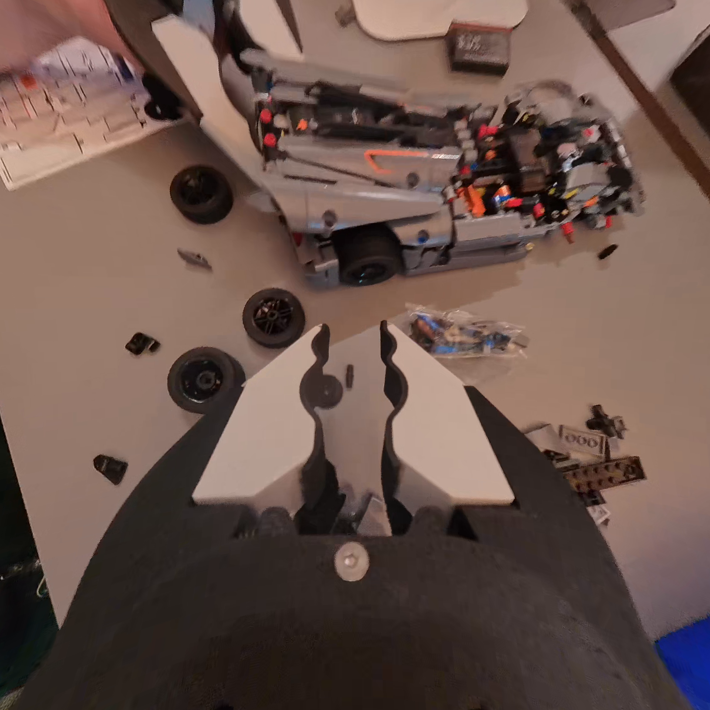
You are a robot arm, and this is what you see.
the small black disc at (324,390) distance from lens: 213 mm
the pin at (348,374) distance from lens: 214 mm
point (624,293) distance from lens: 243 mm
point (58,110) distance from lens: 248 mm
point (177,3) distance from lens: 159 mm
